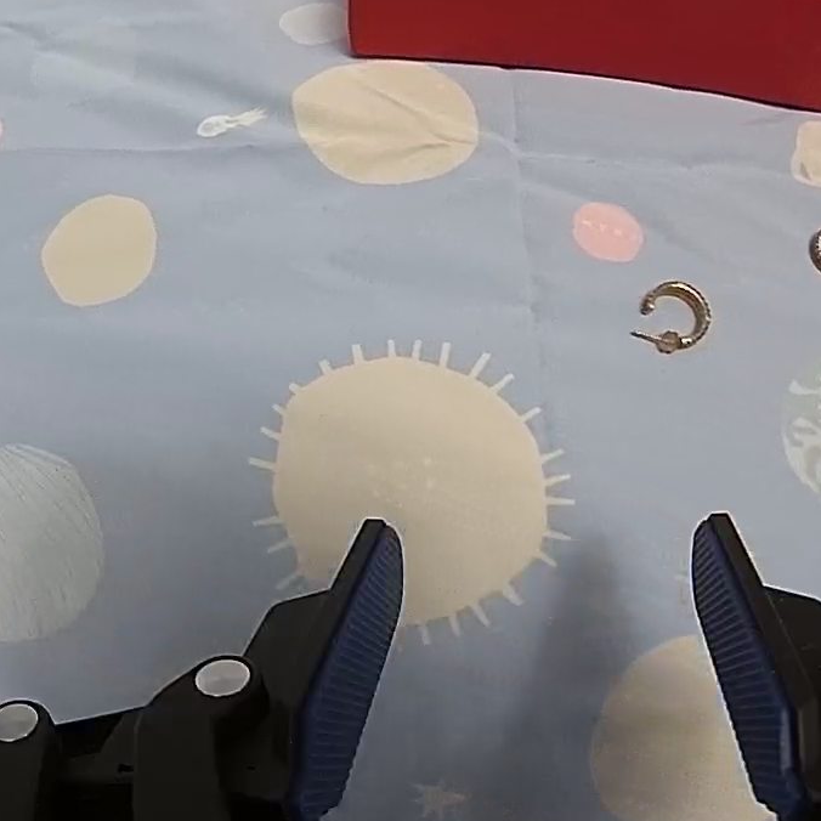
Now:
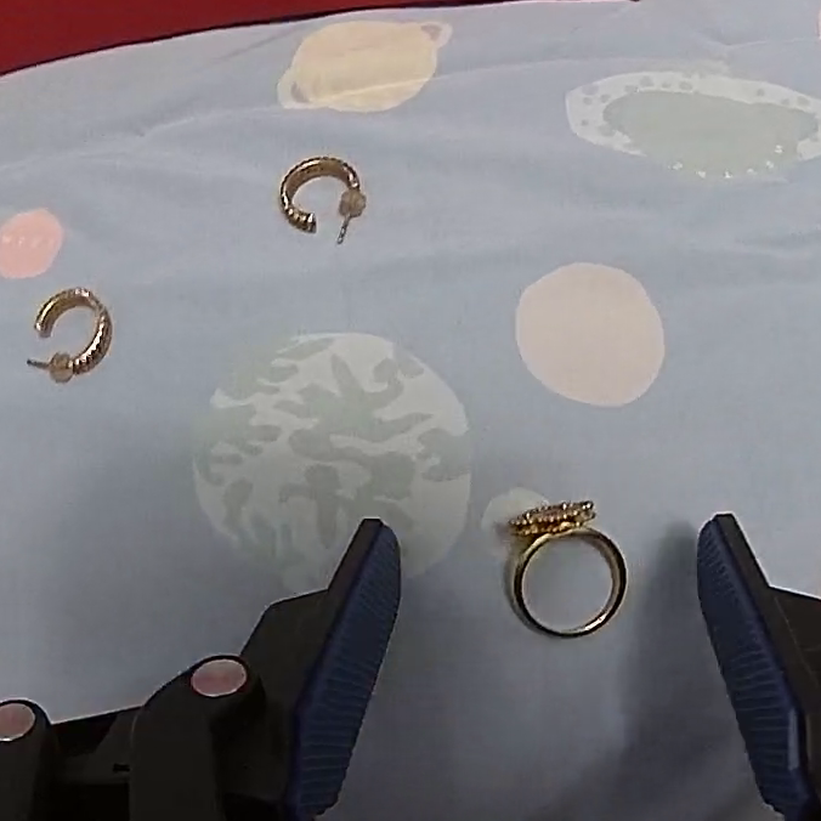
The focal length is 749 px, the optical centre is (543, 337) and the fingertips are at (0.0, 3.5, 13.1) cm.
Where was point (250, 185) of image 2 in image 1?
[790, 234]
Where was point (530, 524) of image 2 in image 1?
out of view
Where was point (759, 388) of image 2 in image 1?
out of view
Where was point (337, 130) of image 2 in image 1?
out of view
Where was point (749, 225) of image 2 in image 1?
out of view
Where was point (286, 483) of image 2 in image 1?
out of view
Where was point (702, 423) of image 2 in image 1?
out of view
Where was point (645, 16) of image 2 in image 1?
out of view
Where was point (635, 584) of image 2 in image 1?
out of view
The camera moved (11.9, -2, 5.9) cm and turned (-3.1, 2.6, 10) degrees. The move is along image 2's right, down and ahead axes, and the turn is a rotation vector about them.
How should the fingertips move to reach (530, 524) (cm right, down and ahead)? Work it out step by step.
In image 1: out of view, so can't triangulate
Depth ~ 12.9 cm
Right of the camera = (x - centre x) * depth / focal length = (530 - 543) * 12.9 / 749 = -0.2 cm
Down from the camera = (y - centre y) * depth / focal length = (524 - 337) * 12.9 / 749 = 3.2 cm
Offset = (right, down, depth) - fingertips = (-0.2, 3.2, 12.9) - (0.0, 3.5, 13.1) = (-0.2, -0.3, -0.2) cm
Between the fingers? yes
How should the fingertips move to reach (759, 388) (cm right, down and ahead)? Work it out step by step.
In image 1: out of view, so can't triangulate
Depth ~ 14.7 cm
Right of the camera ~ 4.4 cm
Down from the camera ~ 1.0 cm
Offset = (right, down, depth) - fingertips = (4.4, 1.0, 14.7) - (0.0, 3.5, 13.1) = (4.4, -2.5, 1.6) cm
Between the fingers? no
